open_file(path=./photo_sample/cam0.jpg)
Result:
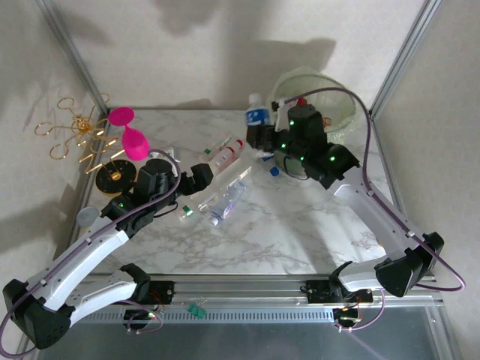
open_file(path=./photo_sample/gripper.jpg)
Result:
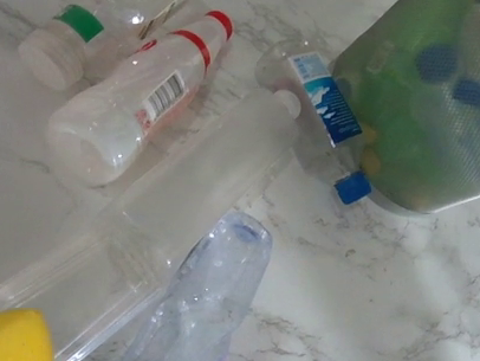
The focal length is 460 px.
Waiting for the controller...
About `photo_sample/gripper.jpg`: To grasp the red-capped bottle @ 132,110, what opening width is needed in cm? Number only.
5.0
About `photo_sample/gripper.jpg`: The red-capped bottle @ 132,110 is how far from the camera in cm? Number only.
29.8
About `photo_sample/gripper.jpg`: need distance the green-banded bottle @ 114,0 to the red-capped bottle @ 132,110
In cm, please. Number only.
9.4
